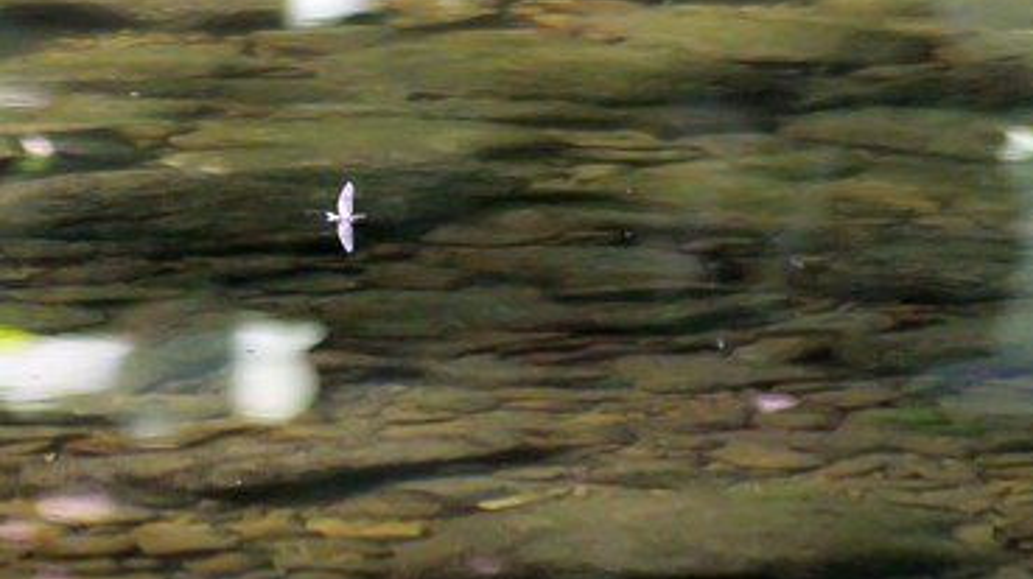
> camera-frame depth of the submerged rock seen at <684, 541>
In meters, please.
about 1.40 m
